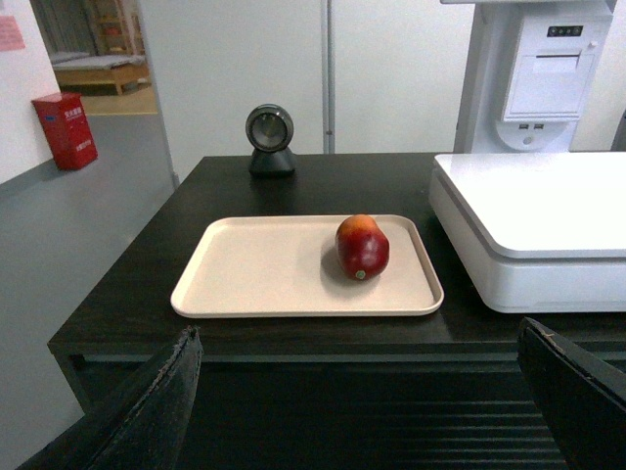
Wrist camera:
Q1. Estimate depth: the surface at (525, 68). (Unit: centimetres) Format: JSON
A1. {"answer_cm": 57.8}

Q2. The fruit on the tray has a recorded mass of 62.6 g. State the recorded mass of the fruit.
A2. The recorded mass of the fruit is 62.6 g.

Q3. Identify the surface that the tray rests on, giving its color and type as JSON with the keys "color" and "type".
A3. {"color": "black", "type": "table"}

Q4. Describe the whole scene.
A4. A dark table holds a beige tray with a red and orange fruit on it, next to a large white object on the right and a round dark grey device on a stand at the back. A red box sits off to the left on a grey surface, and what looks like a bed with a wooden frame is in the background. Dark gripper fingers reach in from the bottom corners.

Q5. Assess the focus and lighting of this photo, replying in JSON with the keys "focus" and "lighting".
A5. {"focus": "mostly sharp", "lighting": "bright and even"}

